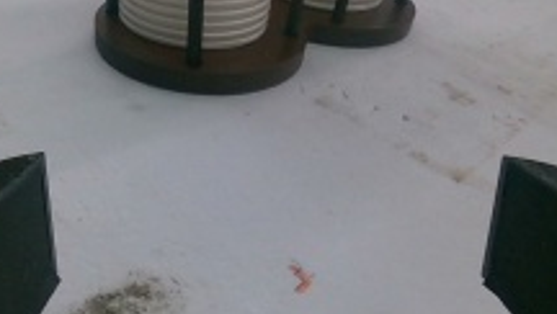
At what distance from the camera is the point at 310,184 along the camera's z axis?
0.695ft

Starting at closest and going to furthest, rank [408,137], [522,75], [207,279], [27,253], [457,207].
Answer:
[27,253], [207,279], [457,207], [408,137], [522,75]

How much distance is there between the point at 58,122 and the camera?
215mm

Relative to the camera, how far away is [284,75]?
273 millimetres

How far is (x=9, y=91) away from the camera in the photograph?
0.227 m

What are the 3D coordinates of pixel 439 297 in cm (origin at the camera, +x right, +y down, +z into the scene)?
(4.9, 4.3, 17.6)

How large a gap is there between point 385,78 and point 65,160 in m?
0.171

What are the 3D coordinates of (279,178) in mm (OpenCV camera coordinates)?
(0, 8, 210)

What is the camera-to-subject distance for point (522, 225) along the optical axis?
0.304 feet

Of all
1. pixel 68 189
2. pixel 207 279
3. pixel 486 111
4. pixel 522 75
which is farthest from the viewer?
pixel 522 75

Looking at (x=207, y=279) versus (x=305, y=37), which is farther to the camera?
(x=305, y=37)

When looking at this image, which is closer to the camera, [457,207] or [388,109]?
[457,207]

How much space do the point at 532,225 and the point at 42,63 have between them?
22.5 centimetres

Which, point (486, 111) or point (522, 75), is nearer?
point (486, 111)

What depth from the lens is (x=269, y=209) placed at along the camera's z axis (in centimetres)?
19.5

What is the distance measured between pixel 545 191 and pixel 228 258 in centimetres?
10.4

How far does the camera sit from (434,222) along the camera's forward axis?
20.6 centimetres

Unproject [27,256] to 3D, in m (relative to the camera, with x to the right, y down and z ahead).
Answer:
(-0.041, 0.016, 0.086)

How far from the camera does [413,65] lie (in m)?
0.316

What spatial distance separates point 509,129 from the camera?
10.76 inches

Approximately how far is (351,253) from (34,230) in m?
0.116

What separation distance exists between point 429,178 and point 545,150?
0.071 metres

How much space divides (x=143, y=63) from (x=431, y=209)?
137 millimetres
